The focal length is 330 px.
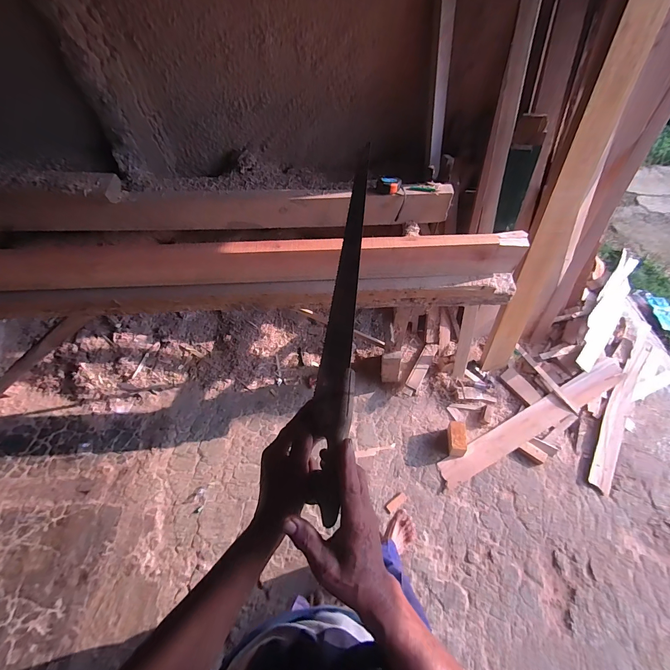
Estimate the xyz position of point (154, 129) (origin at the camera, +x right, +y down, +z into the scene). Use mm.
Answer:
(-677, -769, 1233)

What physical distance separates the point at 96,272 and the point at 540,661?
1.813 m

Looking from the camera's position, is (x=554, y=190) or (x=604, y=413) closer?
(x=554, y=190)

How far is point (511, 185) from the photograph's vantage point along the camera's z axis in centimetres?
113.9

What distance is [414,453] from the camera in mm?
1394

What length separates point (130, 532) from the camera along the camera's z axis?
1206 mm

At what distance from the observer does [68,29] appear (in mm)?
972

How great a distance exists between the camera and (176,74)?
1.100 metres

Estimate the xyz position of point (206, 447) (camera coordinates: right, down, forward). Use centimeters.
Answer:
(-54.1, 47.5, 138.5)

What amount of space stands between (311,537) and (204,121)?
1.418m

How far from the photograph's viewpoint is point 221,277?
3.092ft

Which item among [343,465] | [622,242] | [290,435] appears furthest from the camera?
[622,242]

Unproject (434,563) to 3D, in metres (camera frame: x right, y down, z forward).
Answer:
(0.359, 0.824, 1.189)

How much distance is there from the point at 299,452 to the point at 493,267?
81.0 centimetres

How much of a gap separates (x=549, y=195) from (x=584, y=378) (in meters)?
0.829

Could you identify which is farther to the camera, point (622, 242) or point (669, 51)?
point (622, 242)

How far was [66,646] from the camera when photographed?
1037 mm

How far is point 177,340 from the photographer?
1.507 meters

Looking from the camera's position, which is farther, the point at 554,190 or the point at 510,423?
the point at 510,423

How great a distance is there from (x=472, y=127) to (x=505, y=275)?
2.056 feet

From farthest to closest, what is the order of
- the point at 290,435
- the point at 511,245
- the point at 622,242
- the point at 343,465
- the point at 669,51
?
the point at 622,242
the point at 669,51
the point at 511,245
the point at 290,435
the point at 343,465

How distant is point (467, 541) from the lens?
4.021 ft

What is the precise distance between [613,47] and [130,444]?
6.810 feet
